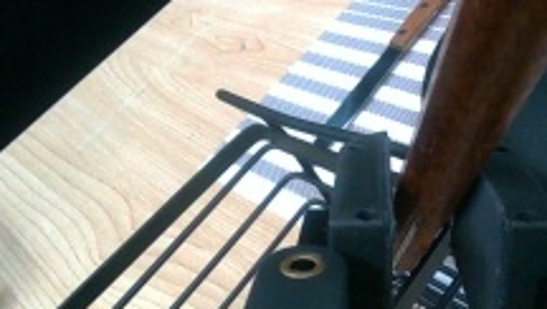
Query: 0.05 m: is pixel <545, 267> farther than that from the camera? Yes or no?
Result: yes
Query: Range to pixel <538, 287>?
Result: 0.072 m
Query: What's the depth of pixel <355, 82> in this frame?
Result: 0.353 m
Query: Need depth of pixel <345, 246> from the camera.
Result: 0.077 m
Query: Checking: how far is pixel <393, 105> from my camera right now?
Result: 0.325 m
